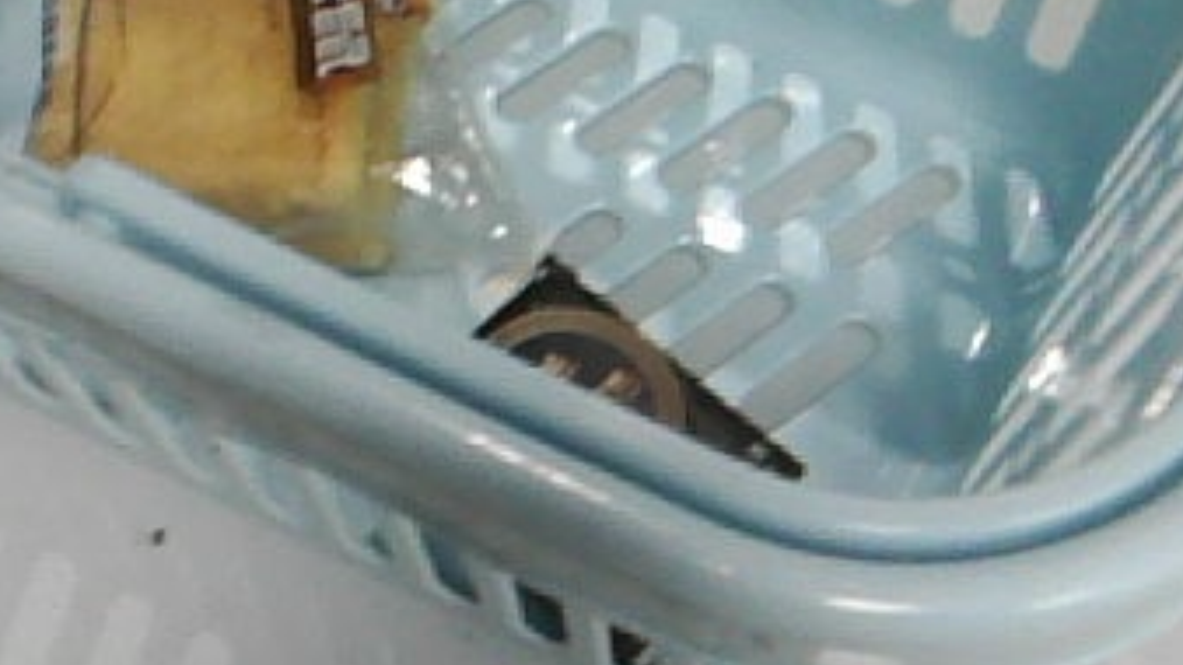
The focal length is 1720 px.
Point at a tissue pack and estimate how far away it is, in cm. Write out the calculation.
Location: (631, 372)
Edge pixels: (515, 295), (788, 452)
Apparent size = sqrt((788 - 515)^2 + (452 - 295)^2) = 315 px
Actual size ≈ 6.7 cm
Depth = focal length * actual size / apparent size = 1720 * 6.7 / 315 = 36.6 cm
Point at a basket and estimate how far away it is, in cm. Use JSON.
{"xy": [1058, 558], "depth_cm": 17.8}
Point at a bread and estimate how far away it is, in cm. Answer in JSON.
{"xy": [243, 54], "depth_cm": 36.3}
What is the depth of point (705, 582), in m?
0.18
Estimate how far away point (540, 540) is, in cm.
18.6
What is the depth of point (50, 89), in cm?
36.6
